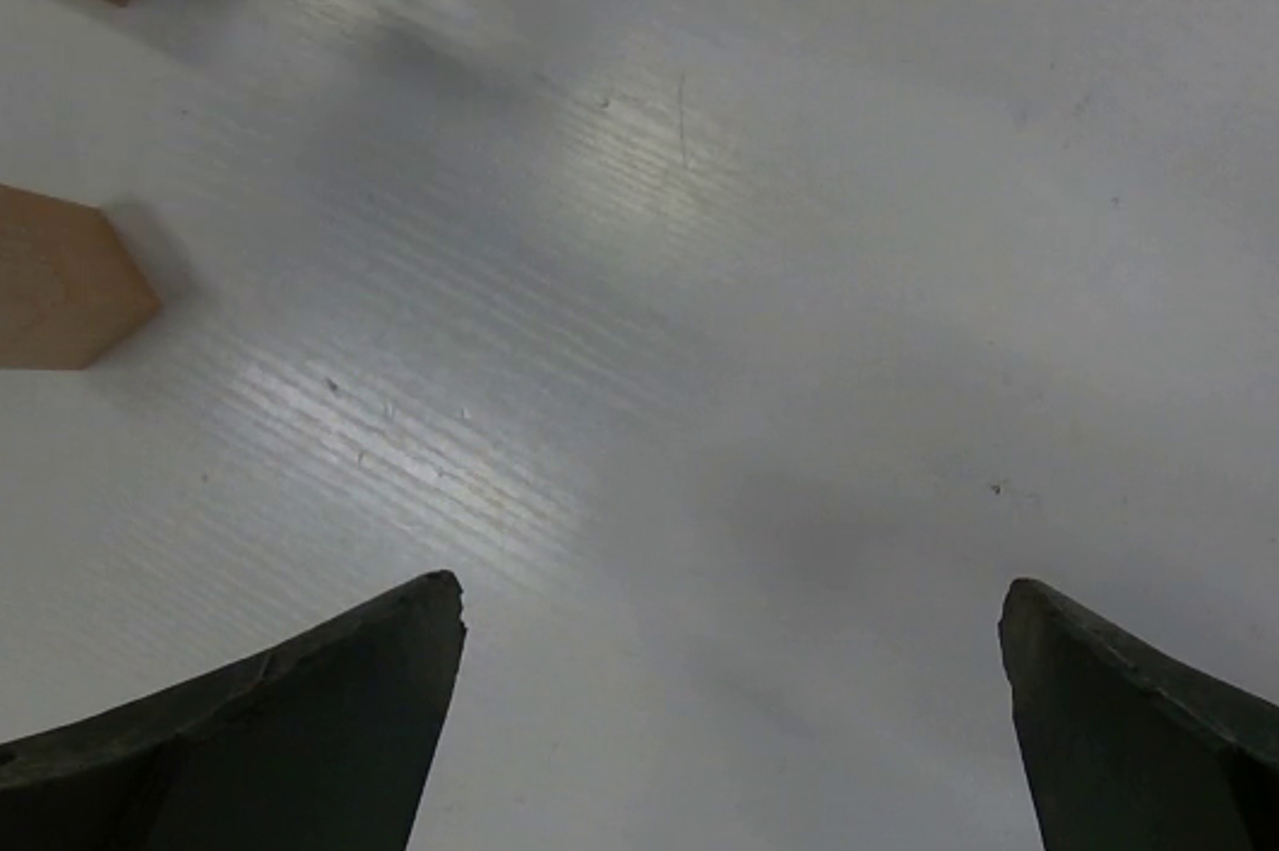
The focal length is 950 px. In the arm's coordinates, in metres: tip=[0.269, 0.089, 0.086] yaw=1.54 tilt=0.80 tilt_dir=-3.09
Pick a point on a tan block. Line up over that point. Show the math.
Tan block: pixel (58, 275)
Going straight down, the gripper lands at: (773, 531)
Offset right in the picture ≈ -0.156 m
Offset up in the picture ≈ 0.059 m
Picture right, in the arm's axes = (cos(yaw), sin(yaw)) = (cos(1.54), sin(1.54)) = (0.031, 1.000)
Picture up, in the arm's axes = (-sin(yaw), cos(yaw)) = (-1.000, 0.031)
Move = offset right × picture right + offset up × picture up = -0.156 × (0.031, 1.000) + 0.059 × (-1.000, 0.031) = (-0.064, -0.154) m
New position = tip + move = (0.269, 0.089) + (-0.064, -0.154) = (0.205, -0.065) m
Distance to move = √((-0.064)² + (-0.154)²) = 0.167 m
Lined up already (within 0.02 m)? 0.167 ≥ 0.02, so no
